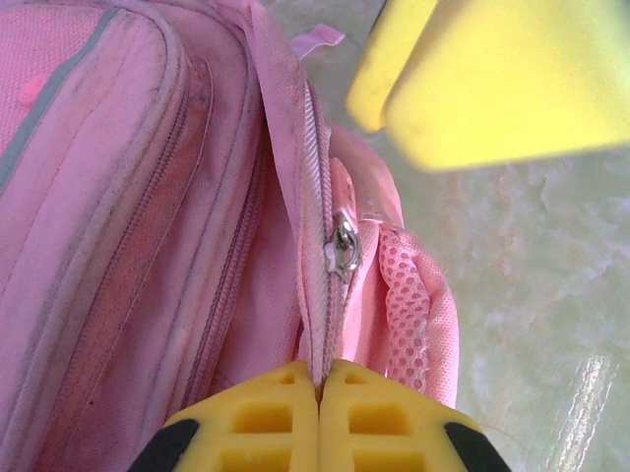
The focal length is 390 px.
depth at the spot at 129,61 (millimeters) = 138
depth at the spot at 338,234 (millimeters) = 92
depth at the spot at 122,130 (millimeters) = 125
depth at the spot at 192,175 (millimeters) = 131
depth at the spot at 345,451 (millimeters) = 56
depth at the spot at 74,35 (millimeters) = 159
